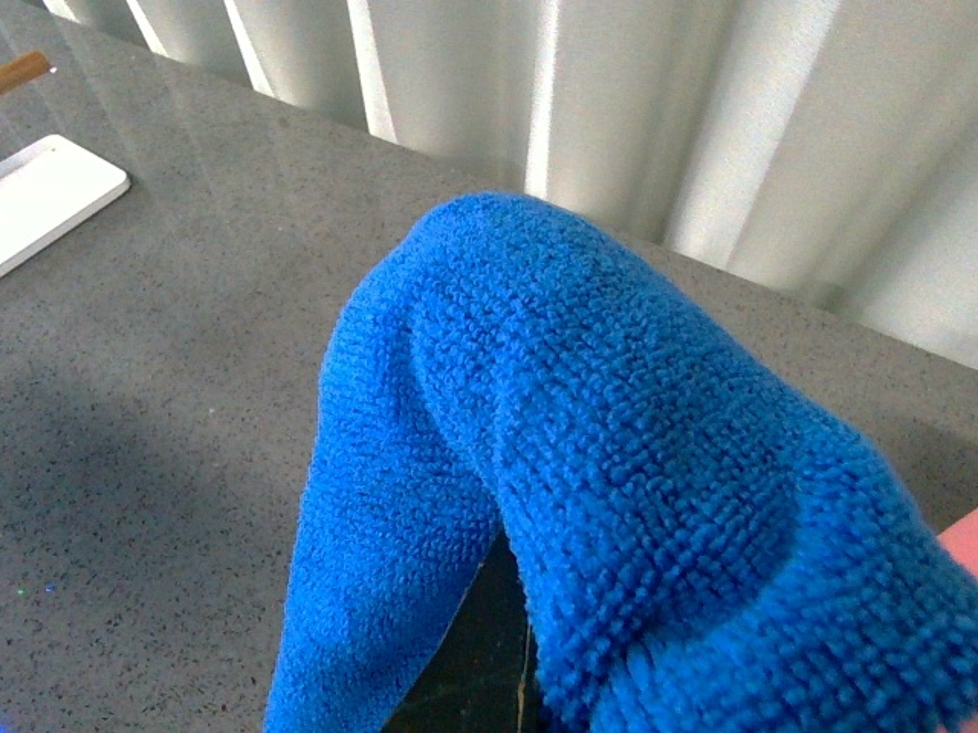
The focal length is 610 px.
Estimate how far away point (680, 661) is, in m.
0.062
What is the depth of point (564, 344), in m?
0.071
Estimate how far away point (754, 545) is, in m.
0.062
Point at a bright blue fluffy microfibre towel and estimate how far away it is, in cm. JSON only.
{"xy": [735, 571], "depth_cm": 6.1}
